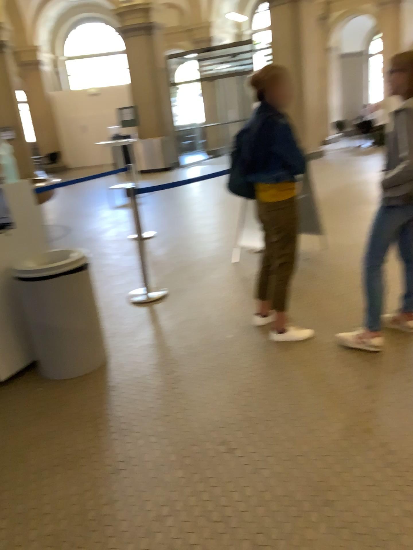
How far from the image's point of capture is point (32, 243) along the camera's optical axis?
306 cm

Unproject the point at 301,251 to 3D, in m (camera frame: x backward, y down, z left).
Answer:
(-4.75, -0.23, -0.97)

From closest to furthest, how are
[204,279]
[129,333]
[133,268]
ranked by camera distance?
[129,333], [204,279], [133,268]

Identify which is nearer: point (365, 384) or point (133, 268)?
point (365, 384)

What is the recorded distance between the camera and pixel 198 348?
3041 millimetres

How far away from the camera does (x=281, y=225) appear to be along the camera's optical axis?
283 cm

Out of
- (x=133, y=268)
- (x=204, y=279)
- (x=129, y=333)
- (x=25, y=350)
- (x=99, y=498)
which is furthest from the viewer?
(x=133, y=268)

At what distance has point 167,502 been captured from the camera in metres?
1.83

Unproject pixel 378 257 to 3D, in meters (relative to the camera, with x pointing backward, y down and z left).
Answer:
(-2.71, -0.09, -1.01)

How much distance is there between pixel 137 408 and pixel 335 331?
1404 millimetres

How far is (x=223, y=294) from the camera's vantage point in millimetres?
3906

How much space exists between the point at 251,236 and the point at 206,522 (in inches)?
139

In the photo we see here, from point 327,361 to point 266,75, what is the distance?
1.67 m

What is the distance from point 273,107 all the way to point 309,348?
1.46 meters

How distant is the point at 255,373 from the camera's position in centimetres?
267

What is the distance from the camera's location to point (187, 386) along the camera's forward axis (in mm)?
2617

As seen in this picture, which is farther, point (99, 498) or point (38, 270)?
point (38, 270)

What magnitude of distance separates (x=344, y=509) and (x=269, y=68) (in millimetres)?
2217

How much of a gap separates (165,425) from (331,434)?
0.80m

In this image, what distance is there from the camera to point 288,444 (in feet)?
6.82

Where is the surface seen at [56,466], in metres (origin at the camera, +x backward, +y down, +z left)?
(-2.11, 0.88, 0.69)

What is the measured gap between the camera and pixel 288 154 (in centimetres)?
271

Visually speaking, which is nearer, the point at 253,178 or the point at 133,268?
the point at 253,178
